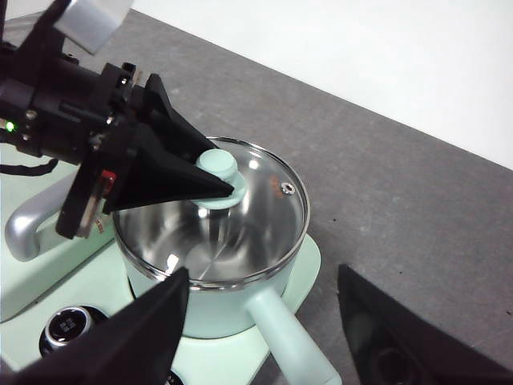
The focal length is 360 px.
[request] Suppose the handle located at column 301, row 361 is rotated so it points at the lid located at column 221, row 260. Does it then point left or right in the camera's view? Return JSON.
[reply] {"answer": "left"}
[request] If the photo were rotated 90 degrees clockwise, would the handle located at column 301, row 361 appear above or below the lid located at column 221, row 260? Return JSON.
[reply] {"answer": "below"}
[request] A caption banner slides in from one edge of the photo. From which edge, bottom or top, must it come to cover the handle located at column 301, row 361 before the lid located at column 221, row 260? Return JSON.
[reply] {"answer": "bottom"}
